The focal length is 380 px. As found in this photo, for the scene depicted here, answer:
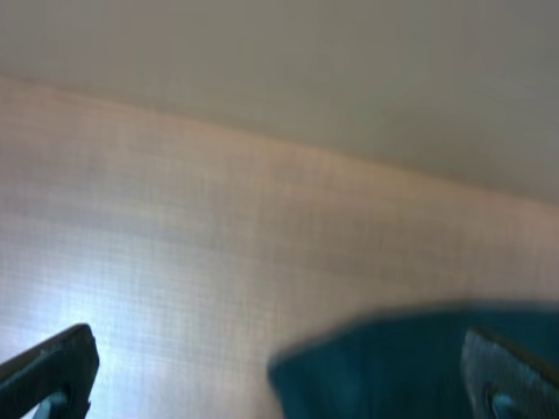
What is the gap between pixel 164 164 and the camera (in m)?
0.31

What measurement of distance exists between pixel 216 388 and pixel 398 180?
20.6cm

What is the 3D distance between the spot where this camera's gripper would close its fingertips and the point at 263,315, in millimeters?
159

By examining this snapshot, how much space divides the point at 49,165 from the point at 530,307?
37.8 cm

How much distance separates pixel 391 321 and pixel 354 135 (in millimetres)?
135

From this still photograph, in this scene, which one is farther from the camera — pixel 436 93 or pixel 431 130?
pixel 431 130

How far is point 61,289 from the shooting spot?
250 millimetres

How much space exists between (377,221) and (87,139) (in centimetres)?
24.7

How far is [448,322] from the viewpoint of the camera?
0.26 metres

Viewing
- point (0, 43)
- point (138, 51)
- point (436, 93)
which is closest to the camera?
point (436, 93)

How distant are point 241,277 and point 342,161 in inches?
4.94

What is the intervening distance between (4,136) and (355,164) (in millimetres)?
290

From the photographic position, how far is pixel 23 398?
6.9 centimetres

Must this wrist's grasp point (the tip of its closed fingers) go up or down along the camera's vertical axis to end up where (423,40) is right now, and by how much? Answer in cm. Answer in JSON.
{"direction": "up", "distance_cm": 12.5}

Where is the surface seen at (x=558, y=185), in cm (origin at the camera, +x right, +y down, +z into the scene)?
(20.6, -1.8, 27.5)

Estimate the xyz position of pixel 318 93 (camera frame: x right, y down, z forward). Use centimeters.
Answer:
(2.6, -7.8, 25.3)

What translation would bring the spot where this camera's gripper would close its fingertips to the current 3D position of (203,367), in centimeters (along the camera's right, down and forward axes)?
(-4.7, 6.3, 13.6)

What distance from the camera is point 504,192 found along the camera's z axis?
0.30 metres

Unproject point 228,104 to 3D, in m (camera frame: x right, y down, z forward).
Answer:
(-0.038, -0.079, 0.283)

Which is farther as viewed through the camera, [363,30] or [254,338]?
[254,338]

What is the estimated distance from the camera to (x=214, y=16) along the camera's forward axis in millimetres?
219

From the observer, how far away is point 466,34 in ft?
0.64

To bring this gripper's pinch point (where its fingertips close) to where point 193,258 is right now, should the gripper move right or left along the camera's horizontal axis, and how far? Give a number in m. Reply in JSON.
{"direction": "left", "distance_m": 0.060}

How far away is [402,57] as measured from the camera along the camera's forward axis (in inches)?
8.43

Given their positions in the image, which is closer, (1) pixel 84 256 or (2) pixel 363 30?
(2) pixel 363 30

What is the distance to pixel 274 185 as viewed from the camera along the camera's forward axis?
30.3 centimetres

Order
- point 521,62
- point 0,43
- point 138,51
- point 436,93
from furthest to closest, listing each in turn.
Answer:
point 0,43
point 138,51
point 436,93
point 521,62
